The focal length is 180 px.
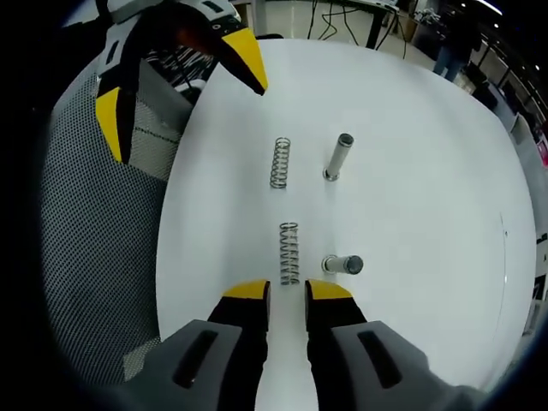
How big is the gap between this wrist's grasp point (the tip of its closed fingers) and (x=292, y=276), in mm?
19

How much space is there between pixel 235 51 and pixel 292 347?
0.22 metres

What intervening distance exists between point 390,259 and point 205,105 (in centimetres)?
30.2

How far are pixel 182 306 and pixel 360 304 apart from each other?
16.6cm

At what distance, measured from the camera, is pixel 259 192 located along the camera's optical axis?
17.2 cm

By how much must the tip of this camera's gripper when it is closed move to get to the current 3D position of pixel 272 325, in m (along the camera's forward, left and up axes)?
(0.004, 0.011, -0.042)

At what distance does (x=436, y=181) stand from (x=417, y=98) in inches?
7.52

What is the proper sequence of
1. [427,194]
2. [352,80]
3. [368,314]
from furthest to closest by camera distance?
[352,80] > [427,194] > [368,314]

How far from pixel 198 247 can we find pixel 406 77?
493mm

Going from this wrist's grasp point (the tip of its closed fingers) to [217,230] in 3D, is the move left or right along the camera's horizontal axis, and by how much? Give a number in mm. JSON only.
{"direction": "left", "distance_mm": 63}

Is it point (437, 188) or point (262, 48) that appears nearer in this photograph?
point (437, 188)

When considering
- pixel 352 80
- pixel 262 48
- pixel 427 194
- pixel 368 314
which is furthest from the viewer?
pixel 262 48

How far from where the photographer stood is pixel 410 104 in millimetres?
221

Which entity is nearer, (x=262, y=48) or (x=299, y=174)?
(x=299, y=174)

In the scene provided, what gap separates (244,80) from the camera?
86 millimetres

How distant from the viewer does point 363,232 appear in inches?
6.10

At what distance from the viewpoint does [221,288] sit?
14.2 cm

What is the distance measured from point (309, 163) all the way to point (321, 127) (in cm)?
5.6

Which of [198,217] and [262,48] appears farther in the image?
[262,48]

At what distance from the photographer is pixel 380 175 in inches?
6.86

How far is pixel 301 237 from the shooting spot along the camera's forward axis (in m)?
0.16

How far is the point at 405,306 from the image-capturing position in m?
0.13

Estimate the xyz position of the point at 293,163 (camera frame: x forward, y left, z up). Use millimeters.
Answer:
(182, -12, 42)

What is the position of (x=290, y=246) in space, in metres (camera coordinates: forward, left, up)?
(0.153, -0.008, -0.036)

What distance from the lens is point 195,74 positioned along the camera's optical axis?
1.725ft

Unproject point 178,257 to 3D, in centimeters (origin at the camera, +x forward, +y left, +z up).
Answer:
(15.3, 10.1, -5.3)

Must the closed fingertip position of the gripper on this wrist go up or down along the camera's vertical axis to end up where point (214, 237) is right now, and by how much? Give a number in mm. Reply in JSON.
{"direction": "up", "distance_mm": 31}
